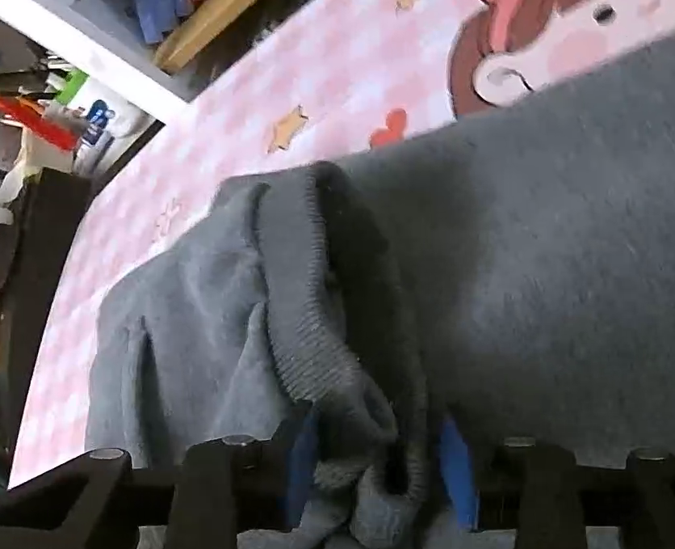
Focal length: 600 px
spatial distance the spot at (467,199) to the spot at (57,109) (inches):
27.3
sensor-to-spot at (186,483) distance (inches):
3.2
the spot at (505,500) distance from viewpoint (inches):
3.4
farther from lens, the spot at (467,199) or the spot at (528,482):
spot at (467,199)
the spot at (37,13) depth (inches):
18.2
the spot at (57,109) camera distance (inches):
28.4
